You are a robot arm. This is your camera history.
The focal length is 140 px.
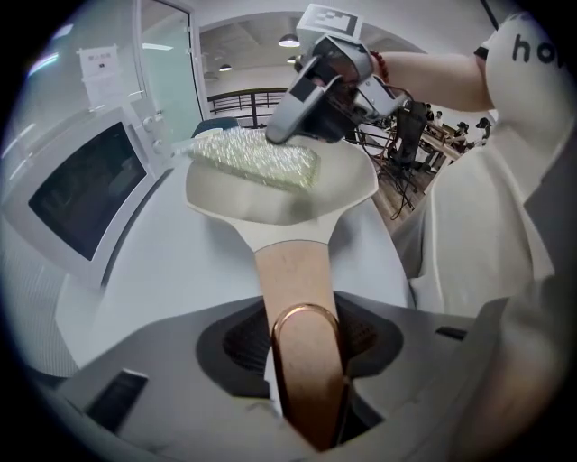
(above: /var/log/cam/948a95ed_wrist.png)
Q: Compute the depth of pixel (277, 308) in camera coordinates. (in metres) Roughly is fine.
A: 0.09 meters
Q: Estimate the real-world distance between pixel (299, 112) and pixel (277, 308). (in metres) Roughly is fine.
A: 0.18 meters
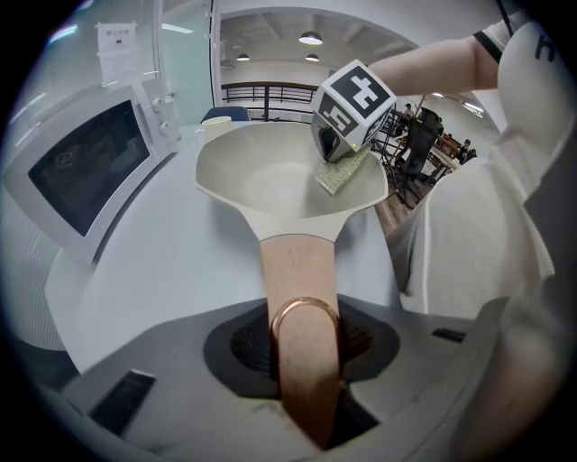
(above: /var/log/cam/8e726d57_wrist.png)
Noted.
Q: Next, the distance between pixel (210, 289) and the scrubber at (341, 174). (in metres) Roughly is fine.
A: 0.29 meters
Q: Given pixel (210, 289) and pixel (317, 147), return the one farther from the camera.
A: Pixel (317, 147)
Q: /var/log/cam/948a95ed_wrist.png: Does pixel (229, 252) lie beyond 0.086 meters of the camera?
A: Yes
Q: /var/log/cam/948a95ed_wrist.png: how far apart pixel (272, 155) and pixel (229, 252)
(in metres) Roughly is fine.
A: 0.15 meters
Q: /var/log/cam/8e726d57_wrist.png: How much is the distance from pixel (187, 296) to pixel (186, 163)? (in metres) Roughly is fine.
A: 0.38 meters
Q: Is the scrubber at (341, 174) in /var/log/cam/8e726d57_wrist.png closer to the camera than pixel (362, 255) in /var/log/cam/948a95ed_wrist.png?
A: No
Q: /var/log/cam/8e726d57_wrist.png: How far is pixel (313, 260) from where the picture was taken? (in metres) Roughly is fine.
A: 0.10 meters
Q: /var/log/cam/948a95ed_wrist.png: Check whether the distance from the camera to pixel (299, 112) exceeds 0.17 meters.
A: No
